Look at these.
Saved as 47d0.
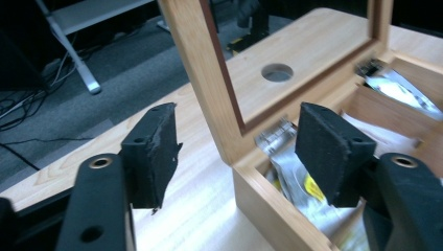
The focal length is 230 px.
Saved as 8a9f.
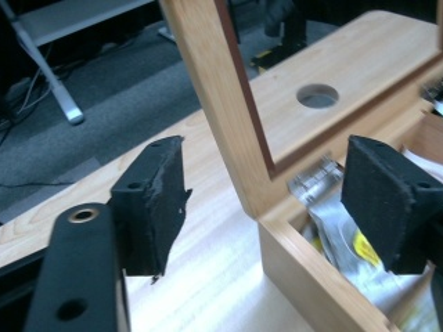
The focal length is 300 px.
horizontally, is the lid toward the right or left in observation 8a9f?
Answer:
right
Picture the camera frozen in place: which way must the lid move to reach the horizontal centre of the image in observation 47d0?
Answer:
left
